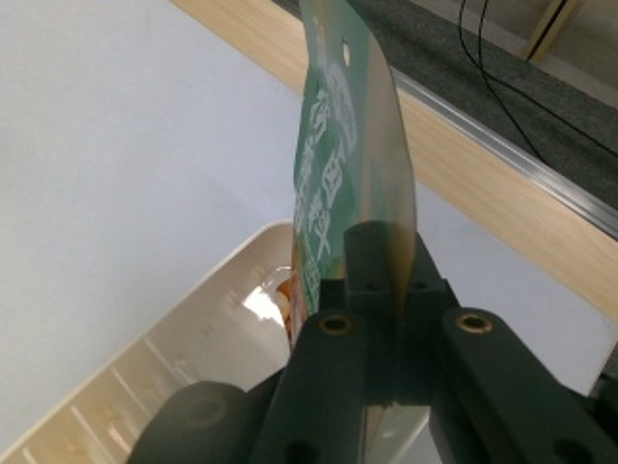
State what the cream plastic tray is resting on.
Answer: The cream plastic tray is resting on a white tabletop.
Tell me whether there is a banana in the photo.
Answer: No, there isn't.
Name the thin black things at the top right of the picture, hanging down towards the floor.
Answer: Black cables
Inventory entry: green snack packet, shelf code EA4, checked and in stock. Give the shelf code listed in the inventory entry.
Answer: The shelf code listed is EA4.
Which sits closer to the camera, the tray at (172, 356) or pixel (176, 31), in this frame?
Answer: tray at (172, 356)
